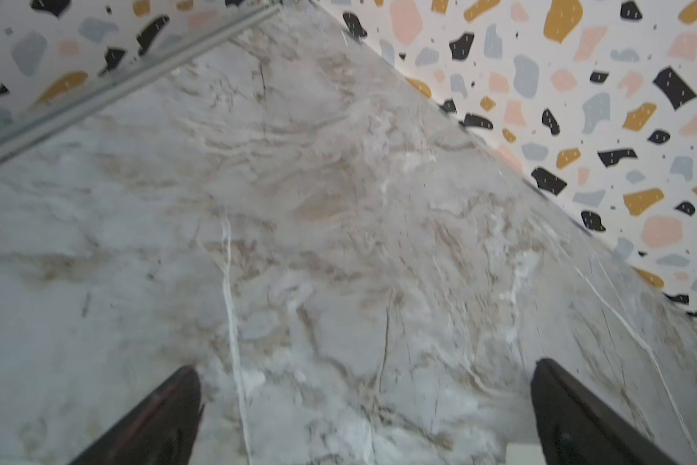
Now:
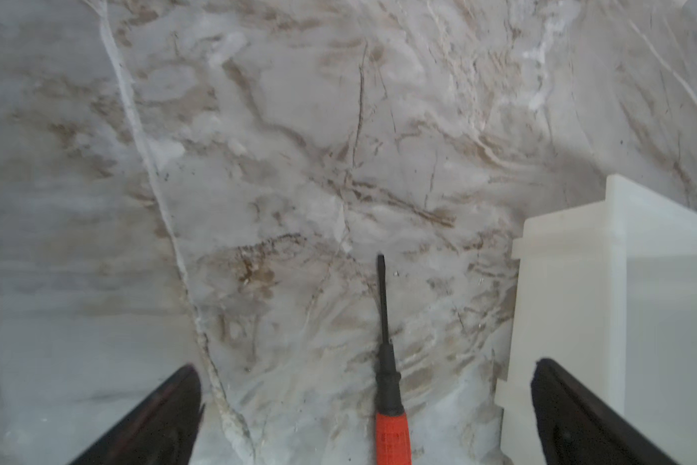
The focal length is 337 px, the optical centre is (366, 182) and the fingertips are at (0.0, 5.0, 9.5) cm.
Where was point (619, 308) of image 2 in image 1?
out of view
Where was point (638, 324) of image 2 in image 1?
out of view
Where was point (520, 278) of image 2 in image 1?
out of view
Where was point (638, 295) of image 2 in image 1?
out of view
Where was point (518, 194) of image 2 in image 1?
[501, 419]
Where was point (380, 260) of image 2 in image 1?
out of view
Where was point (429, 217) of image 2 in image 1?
[434, 440]
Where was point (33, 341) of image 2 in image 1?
out of view
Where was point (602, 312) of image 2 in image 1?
out of view
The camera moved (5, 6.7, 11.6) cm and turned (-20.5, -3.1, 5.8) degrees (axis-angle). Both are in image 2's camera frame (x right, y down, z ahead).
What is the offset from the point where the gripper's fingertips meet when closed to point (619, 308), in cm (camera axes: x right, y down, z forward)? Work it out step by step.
In image 1: out of view, so can't triangulate
Depth: about 16.8 cm
Right of the camera: about 12.7 cm
Down from the camera: about 5.8 cm
From the fingertips = (right, down, depth) - fingertips = (12.7, 5.8, 16.8) - (0.0, 5.0, 9.5) = (12.7, 0.8, 7.3) cm
Between the fingers? no
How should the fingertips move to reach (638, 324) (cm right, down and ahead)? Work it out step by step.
In image 1: out of view, so can't triangulate
Depth: about 25.1 cm
Right of the camera: about 20.3 cm
Down from the camera: about 9.9 cm
From the fingertips = (right, down, depth) - fingertips = (20.3, 9.9, 25.1) - (0.0, 5.0, 9.5) = (20.3, 4.9, 15.6) cm
Between the fingers? no
